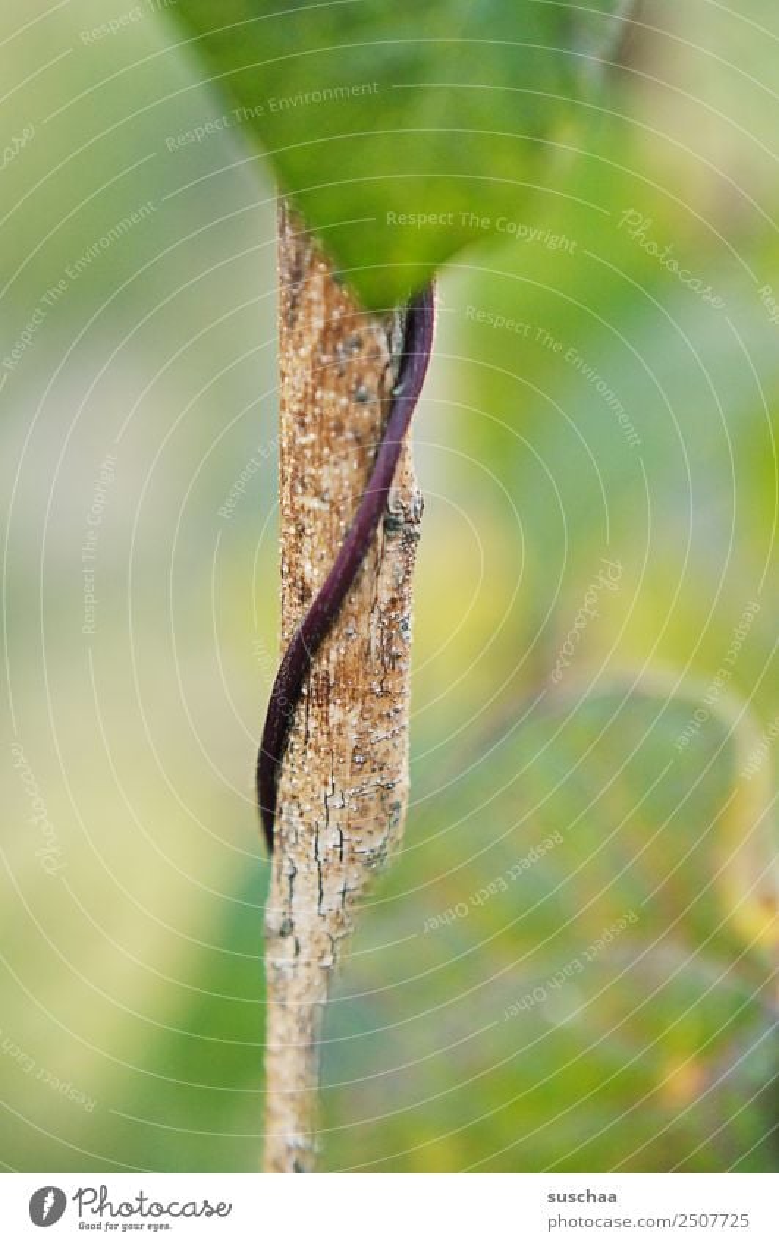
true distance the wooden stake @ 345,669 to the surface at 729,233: 0.11 m.
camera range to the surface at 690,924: 0.27 m.
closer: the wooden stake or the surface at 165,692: The wooden stake.
